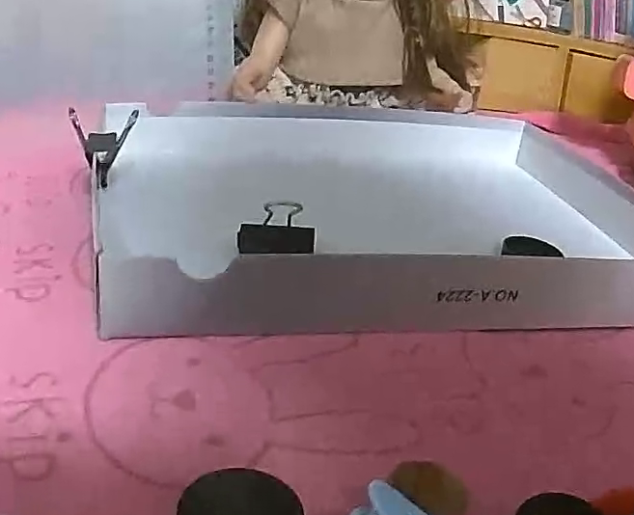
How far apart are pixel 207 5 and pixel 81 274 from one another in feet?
0.910

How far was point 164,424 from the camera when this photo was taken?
221mm

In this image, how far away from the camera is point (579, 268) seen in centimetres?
29.8

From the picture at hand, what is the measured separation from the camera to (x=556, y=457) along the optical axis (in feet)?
0.762

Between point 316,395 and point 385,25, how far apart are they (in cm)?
36.7

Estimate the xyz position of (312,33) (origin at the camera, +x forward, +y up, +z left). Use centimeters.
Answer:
(52.7, 16.9, 0.0)

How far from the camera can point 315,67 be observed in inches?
21.13

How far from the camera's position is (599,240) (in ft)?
1.368

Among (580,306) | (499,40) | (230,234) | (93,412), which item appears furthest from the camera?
(499,40)

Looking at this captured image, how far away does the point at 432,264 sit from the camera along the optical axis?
277 millimetres

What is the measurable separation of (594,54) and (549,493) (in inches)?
23.11

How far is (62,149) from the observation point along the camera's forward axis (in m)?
0.463

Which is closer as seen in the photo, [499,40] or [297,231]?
[297,231]

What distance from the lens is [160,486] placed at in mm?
197

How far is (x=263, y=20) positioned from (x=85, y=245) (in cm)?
27.0

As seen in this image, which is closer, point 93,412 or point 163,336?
point 93,412

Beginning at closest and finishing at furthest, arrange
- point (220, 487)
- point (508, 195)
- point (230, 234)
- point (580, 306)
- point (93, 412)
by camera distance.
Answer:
point (220, 487) → point (93, 412) → point (580, 306) → point (230, 234) → point (508, 195)

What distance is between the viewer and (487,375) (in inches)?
10.67

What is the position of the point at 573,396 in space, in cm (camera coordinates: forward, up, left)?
(26.7, -5.1, -10.2)

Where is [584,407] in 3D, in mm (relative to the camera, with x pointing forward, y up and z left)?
(262, -54, -105)

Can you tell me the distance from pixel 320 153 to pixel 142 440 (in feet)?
0.966

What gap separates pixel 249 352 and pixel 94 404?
0.205 ft

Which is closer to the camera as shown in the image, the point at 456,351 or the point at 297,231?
the point at 456,351
